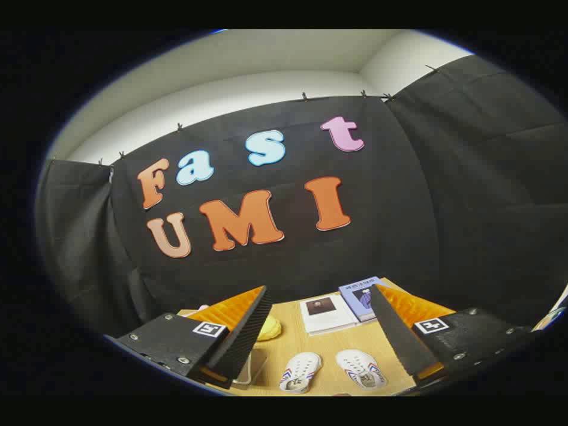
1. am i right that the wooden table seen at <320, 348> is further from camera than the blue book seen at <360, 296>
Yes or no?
No.
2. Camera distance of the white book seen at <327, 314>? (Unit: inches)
Depth: 23.5 inches.
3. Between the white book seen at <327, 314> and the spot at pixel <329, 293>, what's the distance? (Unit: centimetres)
Close to 18.6 centimetres.
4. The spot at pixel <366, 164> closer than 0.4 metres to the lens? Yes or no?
No.
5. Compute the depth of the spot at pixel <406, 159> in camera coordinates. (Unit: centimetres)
It's 83.1 centimetres away.
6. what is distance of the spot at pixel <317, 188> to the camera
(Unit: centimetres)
About 84.3 centimetres.
